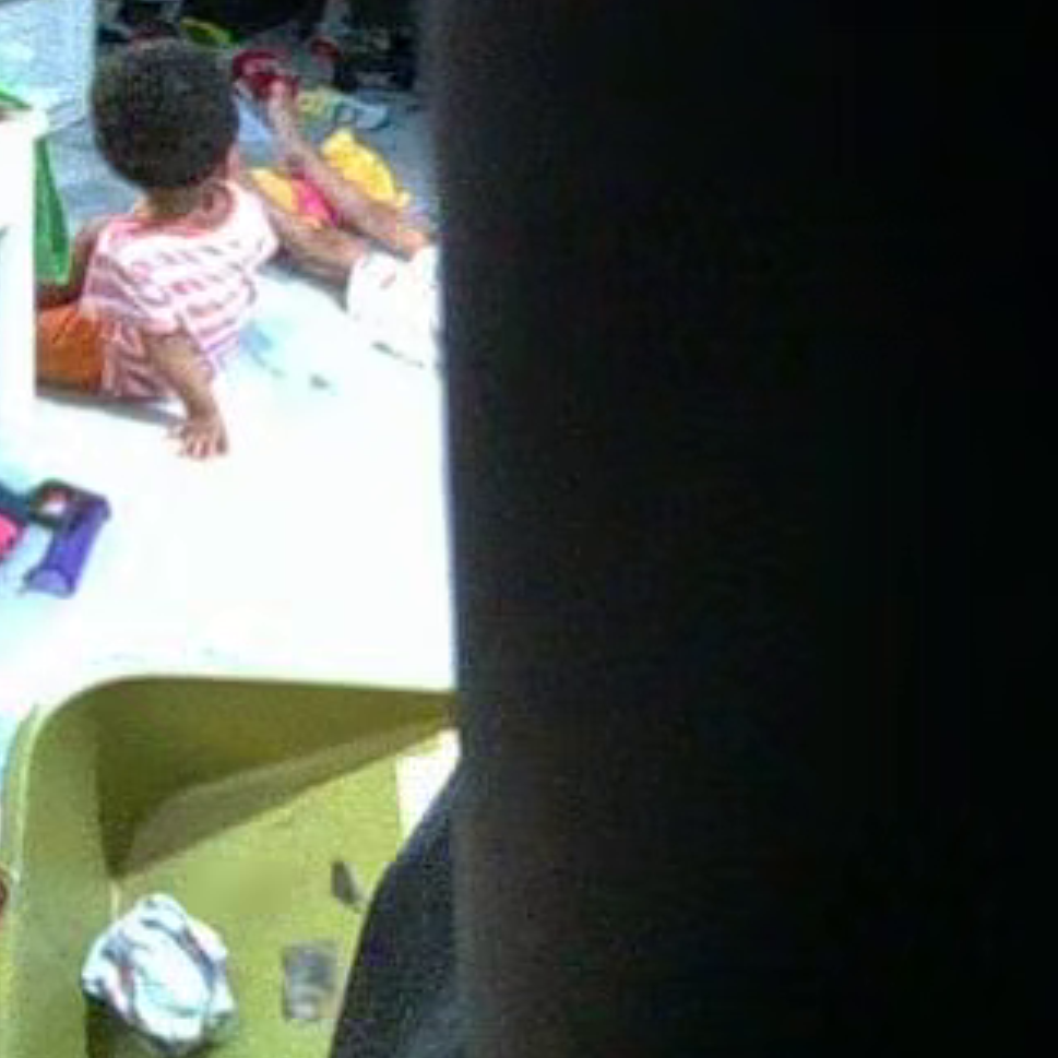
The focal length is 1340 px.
For the crumpled scrap, the width is 6.2 cm.
